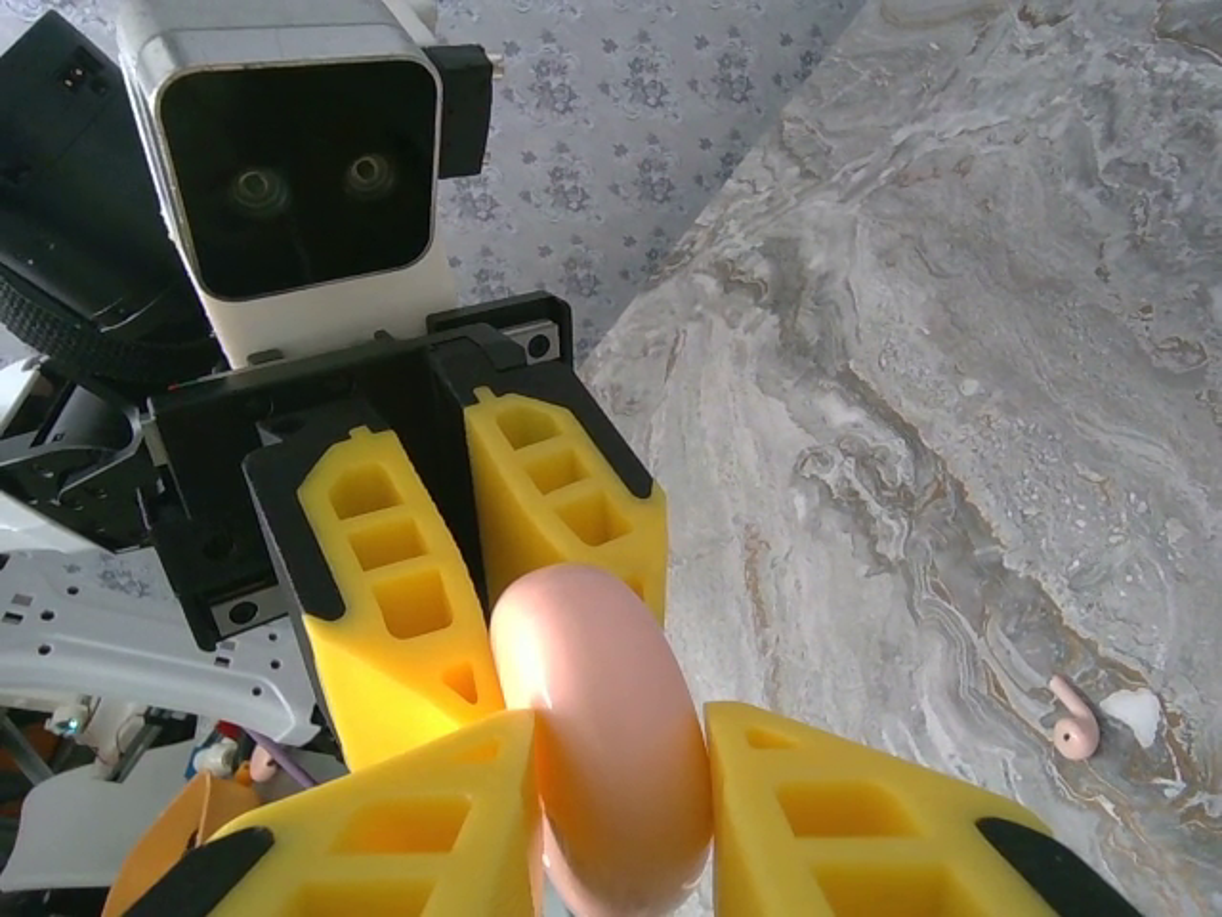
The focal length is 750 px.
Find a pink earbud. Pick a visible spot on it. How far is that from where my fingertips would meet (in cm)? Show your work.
Where the fingertips would meet: pixel (622, 741), depth ≈ 9.4 cm
Pink earbud: pixel (1075, 734), depth ≈ 28.8 cm
Ahead = object depth − fingertip depth = 28.8 − 9.4 = 19.4 cm
Right of the fingertips ≈ 17.9 cm
Down from the fingertips ≈ 7.2 cm
Straight-line distance = √(ahead² + right² + down²) = √(19.4² + 17.9² + 7.2²) = 27.4 cm
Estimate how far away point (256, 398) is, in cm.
13.9
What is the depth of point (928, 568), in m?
0.38
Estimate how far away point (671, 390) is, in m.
0.60
